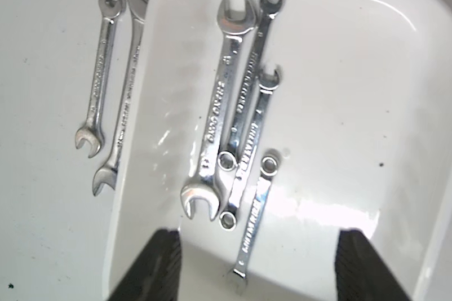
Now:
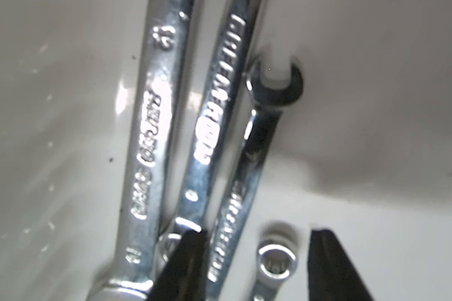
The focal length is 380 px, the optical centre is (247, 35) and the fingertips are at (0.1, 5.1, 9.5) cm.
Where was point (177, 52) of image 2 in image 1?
[231, 67]
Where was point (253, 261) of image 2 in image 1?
[259, 167]
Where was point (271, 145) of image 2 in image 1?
[268, 111]
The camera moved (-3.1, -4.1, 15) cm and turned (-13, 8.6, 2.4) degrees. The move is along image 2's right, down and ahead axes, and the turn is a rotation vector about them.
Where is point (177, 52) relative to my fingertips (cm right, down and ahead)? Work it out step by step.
In image 1: (231, 67)
Lens distortion: small
Corrected for the turn = (231, 67) rotated by (13, -8.6, -2.4) degrees = (172, -18)
Parallax in y = -18 - 52 = -70 px
Pixels from centre = -18 - 35 = -53 px
Depth = (focal length · move down - pixels from centre · move ahead) / parallax = (380 · (-4.1) - (-53) · 15) / (-70) = (-1558 - (-795)) / (-70) = -763 / (-70) = 10.9 cm
Right of the camera = (x - centre x) · depth / focal length = (177 - 247) · 10.9 / 380 = -2.0 cm
Down from the camera = (y - centre y) · depth / focal length = (52 - 35) · 10.9 / 380 = 0.5 cm
Offset = (right, down, depth) - fingertips = (-2.0, 0.5, 10.9) - (0.1, 5.1, 9.5) = (-2.1, -4.6, 1.4) cm
If I closed now, would that point be between the fingertips? no
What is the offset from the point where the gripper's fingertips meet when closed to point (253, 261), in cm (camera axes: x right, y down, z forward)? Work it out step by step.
In image 1: (259, 167)
Lens distortion: small
Corrected for the turn = (259, 167) rotated by (13, -8.6, -2.4) degrees = (206, 77)
Parallax in y = 77 - 261 = -184 px
Pixels from centre = 77 - 35 = 42 px
Depth = (focal length · move down - pixels from centre · move ahead) / parallax = (380 · (-4.1) - 42 · 15) / (-184) = (-1558 - 630) / (-184) = -2188 / (-184) = 11.9 cm
Right of the camera ≈ 0.2 cm
Down from the camera ≈ 6.6 cm
Offset = (right, down, depth) - fingertips = (0.2, 6.6, 11.9) - (0.1, 5.1, 9.5) = (0.1, 1.5, 2.4) cm
If I closed now, would that point be between the fingertips? no
